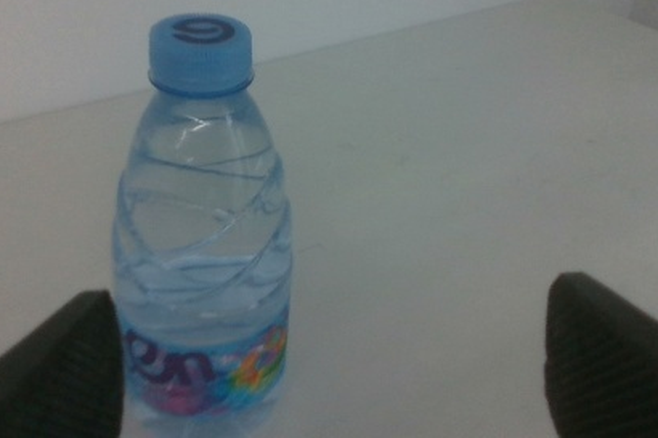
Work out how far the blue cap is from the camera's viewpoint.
21 cm
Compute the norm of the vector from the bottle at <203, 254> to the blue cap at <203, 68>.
6 cm
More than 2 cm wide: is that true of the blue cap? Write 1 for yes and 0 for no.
1
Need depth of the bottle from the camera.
23 cm
